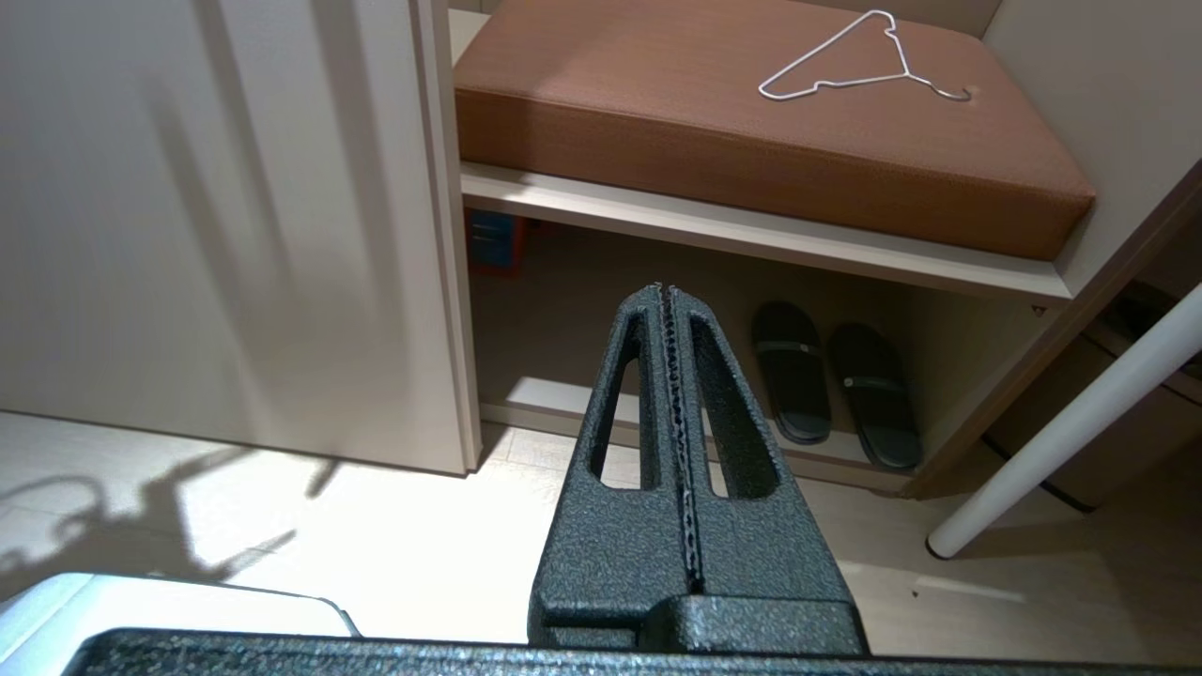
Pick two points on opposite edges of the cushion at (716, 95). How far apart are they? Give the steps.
True size ≈ 65.6 cm
Edge pixels: (465, 52), (1071, 157)
Apparent size = sqrt((1071 - 465)^2 + (157 - 52)^2) = 615 px
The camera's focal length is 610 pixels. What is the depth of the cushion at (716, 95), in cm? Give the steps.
Depth = focal length * true size / apparent size = 610 * 65.6 / 615 = 65.1 cm
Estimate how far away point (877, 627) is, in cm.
78.3
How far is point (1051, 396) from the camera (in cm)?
87.0
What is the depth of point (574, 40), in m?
0.698
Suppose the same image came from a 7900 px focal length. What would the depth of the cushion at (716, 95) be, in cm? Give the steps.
Depth = focal length * true size / apparent size = 7900 * 65.6 / 615 = 842.7 cm
